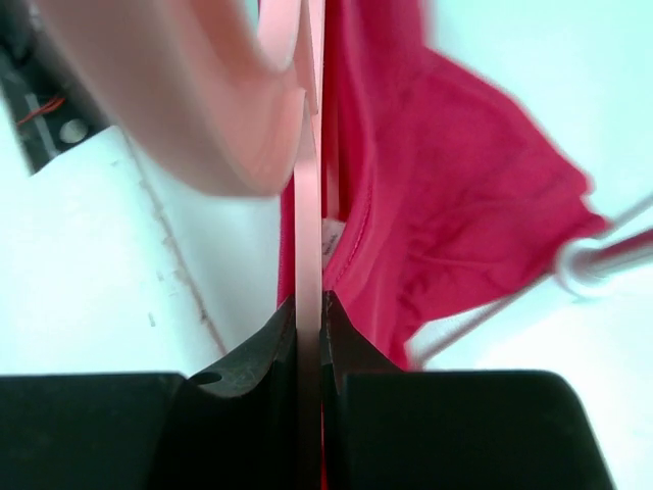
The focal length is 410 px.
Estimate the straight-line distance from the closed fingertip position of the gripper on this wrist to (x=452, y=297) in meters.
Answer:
0.274

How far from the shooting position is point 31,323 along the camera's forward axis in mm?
447

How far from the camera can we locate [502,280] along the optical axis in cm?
38.6

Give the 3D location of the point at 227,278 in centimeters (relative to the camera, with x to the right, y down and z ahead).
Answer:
(-10.8, 3.2, 43.0)

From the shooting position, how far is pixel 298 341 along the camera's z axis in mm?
103

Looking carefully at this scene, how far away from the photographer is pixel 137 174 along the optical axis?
0.464 meters

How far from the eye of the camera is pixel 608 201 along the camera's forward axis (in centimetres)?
39.5

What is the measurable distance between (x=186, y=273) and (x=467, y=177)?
312 millimetres

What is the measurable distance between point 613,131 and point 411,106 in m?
0.206

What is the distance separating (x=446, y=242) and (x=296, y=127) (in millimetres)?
317

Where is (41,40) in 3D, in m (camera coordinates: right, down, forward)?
(-0.313, -0.226, 0.435)

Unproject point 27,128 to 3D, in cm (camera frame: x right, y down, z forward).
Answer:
(-37.6, -14.9, 49.6)

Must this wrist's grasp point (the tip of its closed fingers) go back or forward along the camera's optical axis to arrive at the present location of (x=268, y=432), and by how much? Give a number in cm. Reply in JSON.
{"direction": "back", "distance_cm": 9.4}

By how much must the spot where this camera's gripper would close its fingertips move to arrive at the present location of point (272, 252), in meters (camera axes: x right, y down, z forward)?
(-0.054, -0.014, 0.279)

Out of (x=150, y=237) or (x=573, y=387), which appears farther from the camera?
(x=150, y=237)

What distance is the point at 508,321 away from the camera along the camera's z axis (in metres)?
0.370

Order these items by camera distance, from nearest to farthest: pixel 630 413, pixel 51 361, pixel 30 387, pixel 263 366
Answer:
pixel 30 387 → pixel 263 366 → pixel 630 413 → pixel 51 361

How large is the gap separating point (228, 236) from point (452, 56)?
0.317 meters

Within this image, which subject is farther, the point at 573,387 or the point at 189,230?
the point at 189,230

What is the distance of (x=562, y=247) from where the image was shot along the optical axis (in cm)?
37.3

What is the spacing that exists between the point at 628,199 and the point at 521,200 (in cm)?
10.5

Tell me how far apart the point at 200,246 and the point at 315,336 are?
0.364 metres

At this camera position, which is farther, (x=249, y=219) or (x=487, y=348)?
(x=249, y=219)

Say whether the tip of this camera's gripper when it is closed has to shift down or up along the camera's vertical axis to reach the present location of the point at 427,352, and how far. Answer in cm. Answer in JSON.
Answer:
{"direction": "down", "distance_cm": 8.2}

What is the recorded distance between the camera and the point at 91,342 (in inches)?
17.03

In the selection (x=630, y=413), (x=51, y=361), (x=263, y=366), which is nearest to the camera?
(x=263, y=366)

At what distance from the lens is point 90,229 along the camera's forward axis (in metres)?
0.458
